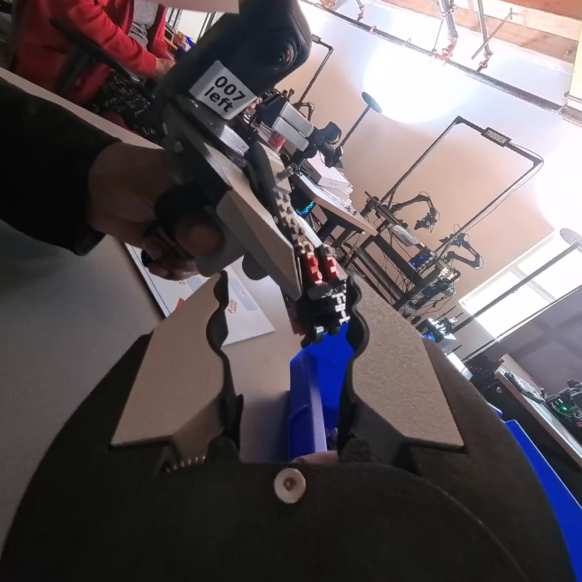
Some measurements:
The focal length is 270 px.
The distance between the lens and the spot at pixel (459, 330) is 323 centimetres.
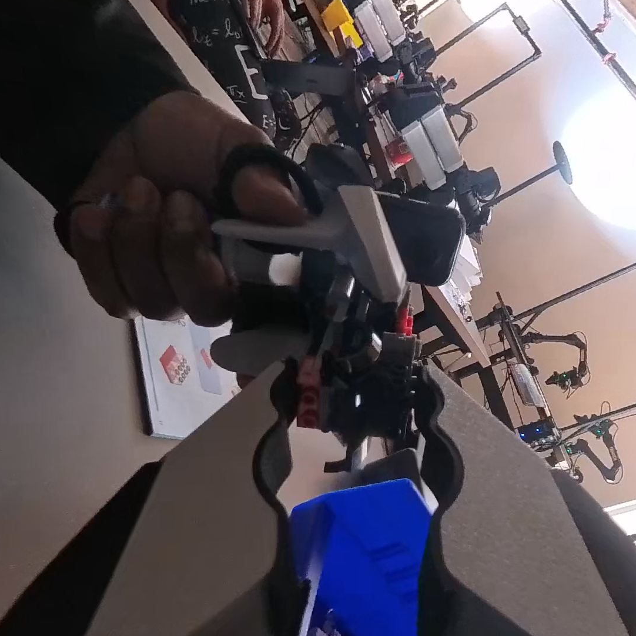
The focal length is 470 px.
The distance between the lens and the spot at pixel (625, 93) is 460 centimetres.
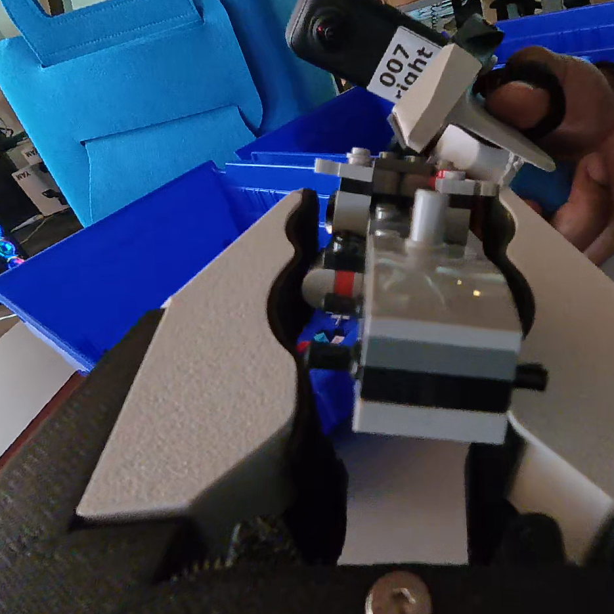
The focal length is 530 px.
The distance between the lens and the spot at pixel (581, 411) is 7 centimetres.
